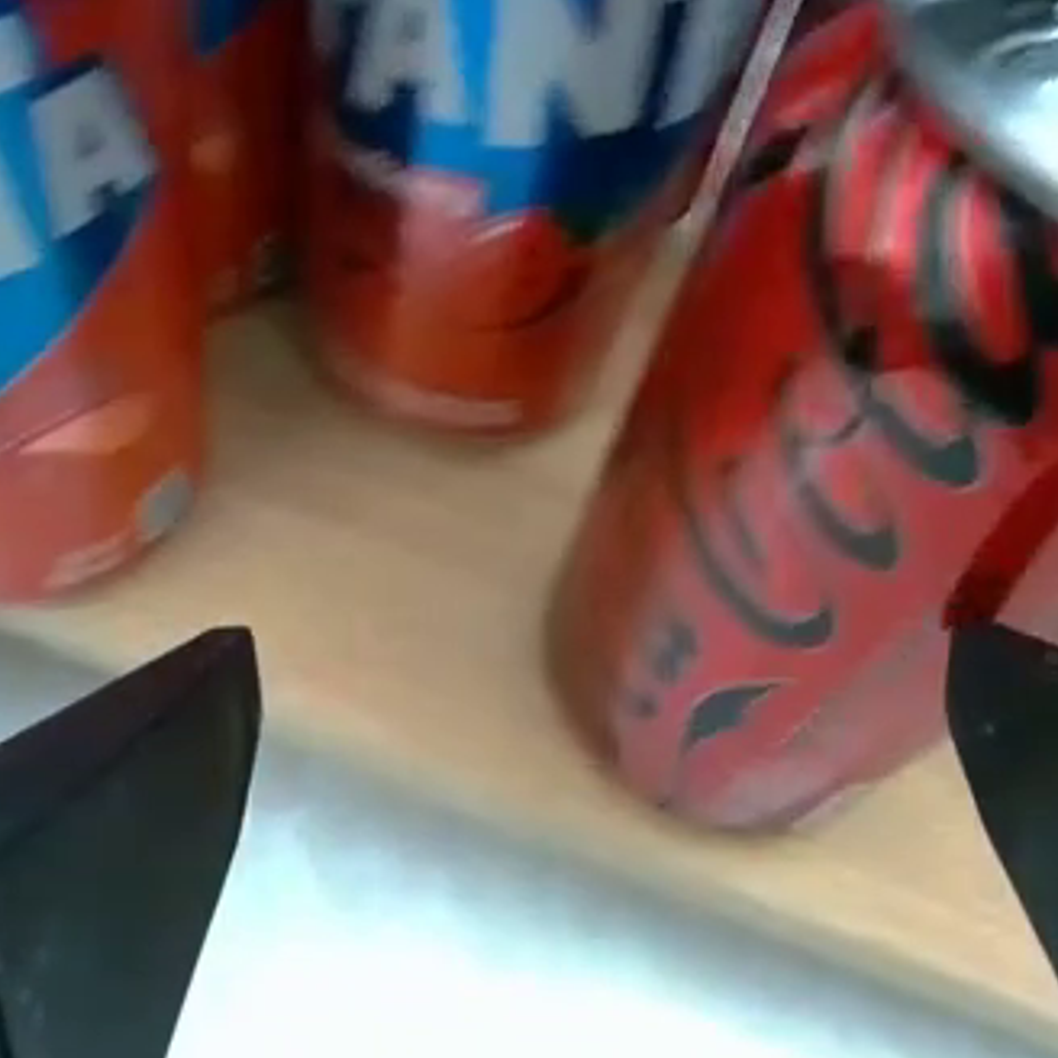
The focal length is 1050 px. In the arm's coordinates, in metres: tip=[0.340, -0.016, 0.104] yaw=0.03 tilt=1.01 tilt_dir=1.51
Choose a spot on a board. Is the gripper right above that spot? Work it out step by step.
Board: pixel (414, 666)
Going straight down, the gripper lands at: (468, 978)
Error right in the image ≈ -0.016 m
Error up in the image ≈ 0.041 m
Image right, in the arm's axes = (cos(yaw), sin(yaw)) = (cos(0.03), sin(0.03)) = (1.000, 0.030)
Image up, in the arm's axes = (-sin(yaw), cos(yaw)) = (-0.030, 1.000)
Move = error right × image right + error up × image up = -0.016 × (1.000, 0.030) + 0.041 × (-0.030, 1.000) = (-0.017, 0.041) m
Goal = tip + move = (0.340, -0.016) + (-0.017, 0.041) = (0.323, 0.025) m
Length of the move = √((-0.017)² + 0.041²) = 0.044 m
Lined up (within 0.02 m)? 0.044 ≥ 0.02, so no
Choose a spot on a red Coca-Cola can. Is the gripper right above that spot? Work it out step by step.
Red Coca-Cola can: pixel (785, 556)
Going straight down, the gripper lands at: (468, 978)
Error right in the image ≈ 0.023 m
Error up in the image ≈ 0.020 m
Image right, in the arm's axes = (cos(yaw), sin(yaw)) = (cos(0.03), sin(0.03)) = (1.000, 0.030)
Image up, in the arm's axes = (-sin(yaw), cos(yaw)) = (-0.030, 1.000)
Move = error right × image right + error up × image up = 0.023 × (1.000, 0.030) + 0.020 × (-0.030, 1.000) = (0.022, 0.021) m
Goal = tip + move = (0.340, -0.016) + (0.022, 0.021) = (0.362, 0.005) m
Length of the move = √(0.022² + 0.021²) = 0.030 m
Lined up (within 0.02 m)? 0.030 ≥ 0.02, so no
